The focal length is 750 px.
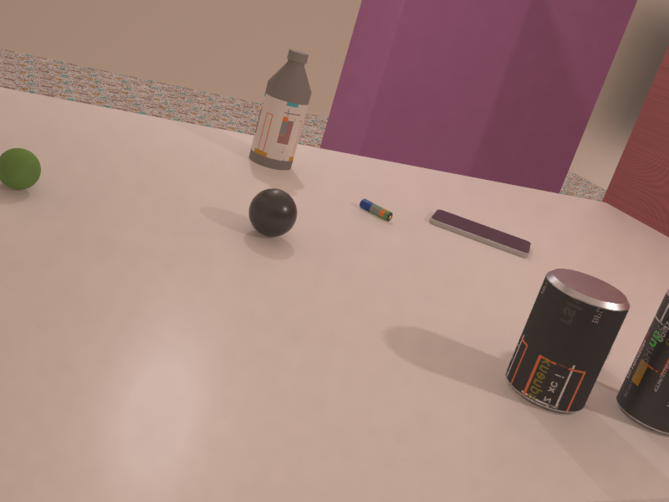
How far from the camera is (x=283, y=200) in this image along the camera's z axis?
0.838 m

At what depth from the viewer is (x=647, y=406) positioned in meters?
0.673

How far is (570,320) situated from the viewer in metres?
0.629

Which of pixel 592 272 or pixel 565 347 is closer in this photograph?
pixel 565 347

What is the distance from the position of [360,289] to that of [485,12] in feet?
5.189

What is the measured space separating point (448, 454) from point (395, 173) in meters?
0.847

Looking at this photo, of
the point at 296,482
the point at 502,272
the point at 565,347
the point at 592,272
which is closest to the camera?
the point at 296,482

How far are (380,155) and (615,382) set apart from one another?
5.001ft

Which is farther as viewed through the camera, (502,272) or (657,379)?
(502,272)

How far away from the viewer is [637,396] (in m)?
0.680

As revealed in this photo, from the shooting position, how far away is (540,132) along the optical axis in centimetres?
239.4

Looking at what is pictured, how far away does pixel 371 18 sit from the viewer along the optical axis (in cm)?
221.4

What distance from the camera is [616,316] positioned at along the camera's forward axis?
62.7cm

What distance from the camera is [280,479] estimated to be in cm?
46.9

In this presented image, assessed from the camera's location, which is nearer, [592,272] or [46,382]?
[46,382]

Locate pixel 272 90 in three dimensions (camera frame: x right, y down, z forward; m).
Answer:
(-0.092, -0.235, 1.108)

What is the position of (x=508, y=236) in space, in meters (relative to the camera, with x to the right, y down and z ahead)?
(0.262, -0.022, 1.134)

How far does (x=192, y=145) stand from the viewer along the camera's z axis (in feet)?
3.712

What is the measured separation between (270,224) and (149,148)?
311 millimetres

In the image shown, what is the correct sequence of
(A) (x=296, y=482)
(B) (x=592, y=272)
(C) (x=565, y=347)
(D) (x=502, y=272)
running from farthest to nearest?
(B) (x=592, y=272)
(D) (x=502, y=272)
(C) (x=565, y=347)
(A) (x=296, y=482)

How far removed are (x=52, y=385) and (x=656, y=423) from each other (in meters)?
0.508

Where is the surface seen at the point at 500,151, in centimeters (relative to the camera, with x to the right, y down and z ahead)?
(52.1, -31.4, 236.7)

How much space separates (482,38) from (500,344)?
63.05 inches
